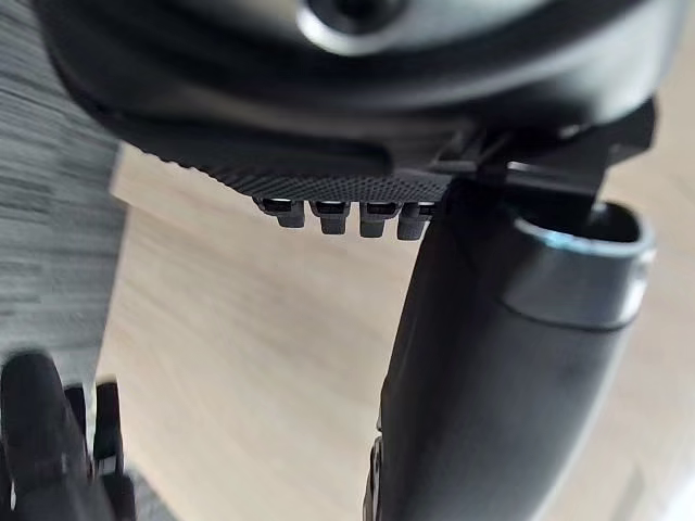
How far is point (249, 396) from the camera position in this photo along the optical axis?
459mm

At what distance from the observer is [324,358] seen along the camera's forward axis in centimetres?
39.3

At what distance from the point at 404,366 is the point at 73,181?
726mm

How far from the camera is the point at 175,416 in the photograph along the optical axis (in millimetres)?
546

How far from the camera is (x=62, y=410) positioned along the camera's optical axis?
0.500 ft

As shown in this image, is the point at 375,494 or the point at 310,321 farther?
the point at 310,321

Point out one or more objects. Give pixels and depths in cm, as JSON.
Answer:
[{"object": "door", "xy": [251, 358], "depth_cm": 45.7}]

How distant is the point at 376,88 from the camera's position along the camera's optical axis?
0.147 ft

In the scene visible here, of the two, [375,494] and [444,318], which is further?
[375,494]

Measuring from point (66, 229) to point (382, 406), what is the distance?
733mm

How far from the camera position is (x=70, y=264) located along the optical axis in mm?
598

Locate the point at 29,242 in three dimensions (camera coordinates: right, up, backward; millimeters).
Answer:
(-560, 57, -540)

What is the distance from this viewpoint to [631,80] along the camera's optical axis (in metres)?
0.045

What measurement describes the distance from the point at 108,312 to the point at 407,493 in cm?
83.1

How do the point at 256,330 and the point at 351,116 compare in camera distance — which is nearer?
the point at 351,116

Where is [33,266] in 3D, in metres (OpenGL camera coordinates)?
(-0.570, 0.017, -0.556)

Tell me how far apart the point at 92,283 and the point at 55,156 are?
24.4cm

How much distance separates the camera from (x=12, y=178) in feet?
1.614
